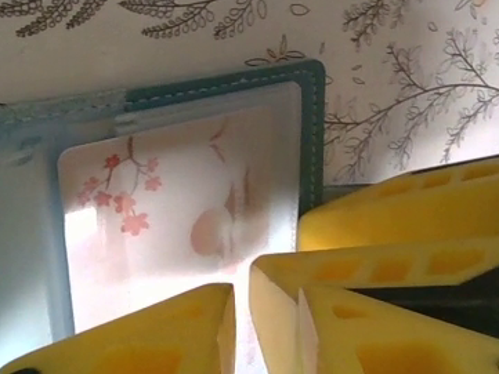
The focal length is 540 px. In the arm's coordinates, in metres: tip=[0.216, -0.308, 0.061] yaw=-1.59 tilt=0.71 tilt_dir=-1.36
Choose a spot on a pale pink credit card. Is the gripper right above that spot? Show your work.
Pale pink credit card: at (177, 192)
Spot straight below the gripper: (144, 211)
Error right in the picture ≈ 0.009 m
Error up in the picture ≈ 0.002 m
Picture right, in the arm's axes = (cos(yaw), sin(yaw)) = (cos(-1.59), sin(-1.59)) = (-0.019, -1.000)
Picture up, in the arm's axes = (-sin(yaw), cos(yaw)) = (1.000, -0.019)
Move = error right · picture right + error up · picture up = 0.009 · (-0.019, -1.000) + 0.002 · (1.000, -0.019) = (0.002, -0.009) m
Target = tip + move = (0.216, -0.308) + (0.002, -0.009) = (0.218, -0.317) m
Length of the move = √(0.002² + (-0.009)²) = 0.009 m
Lined up (within 0.02 m)? 0.009 < 0.02, so yes
